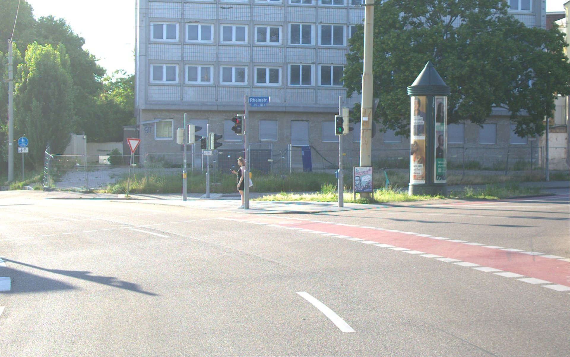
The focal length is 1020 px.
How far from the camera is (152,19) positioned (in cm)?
6617

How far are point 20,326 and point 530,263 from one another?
765 centimetres

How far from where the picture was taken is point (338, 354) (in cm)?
817

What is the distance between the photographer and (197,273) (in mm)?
14075

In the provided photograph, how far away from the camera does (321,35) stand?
68572 mm

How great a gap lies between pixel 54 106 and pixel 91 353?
61642 mm

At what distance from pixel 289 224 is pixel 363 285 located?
1117 centimetres

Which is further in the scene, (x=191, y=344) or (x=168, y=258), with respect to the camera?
(x=168, y=258)

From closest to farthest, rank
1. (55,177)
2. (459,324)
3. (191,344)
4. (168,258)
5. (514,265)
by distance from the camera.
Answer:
1. (191,344)
2. (459,324)
3. (514,265)
4. (168,258)
5. (55,177)

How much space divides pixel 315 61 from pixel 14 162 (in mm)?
23998

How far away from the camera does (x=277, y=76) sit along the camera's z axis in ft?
224

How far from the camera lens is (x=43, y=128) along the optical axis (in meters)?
66.0

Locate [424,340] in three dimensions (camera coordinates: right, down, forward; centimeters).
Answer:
(122, 141, 874)

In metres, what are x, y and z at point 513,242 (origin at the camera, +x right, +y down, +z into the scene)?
(4.12, 1.19, 18.23)

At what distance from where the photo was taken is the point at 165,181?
5179 centimetres

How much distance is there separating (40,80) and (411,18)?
84.1 ft

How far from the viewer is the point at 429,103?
40.1m

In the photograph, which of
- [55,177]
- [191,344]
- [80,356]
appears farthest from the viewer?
[55,177]

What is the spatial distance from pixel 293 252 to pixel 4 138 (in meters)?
60.6

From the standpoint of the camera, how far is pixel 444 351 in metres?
8.20

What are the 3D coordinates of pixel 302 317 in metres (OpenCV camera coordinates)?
(0.19, 1.39, 9.98)

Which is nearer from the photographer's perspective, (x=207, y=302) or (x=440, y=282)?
(x=207, y=302)

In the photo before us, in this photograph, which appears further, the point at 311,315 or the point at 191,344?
the point at 311,315
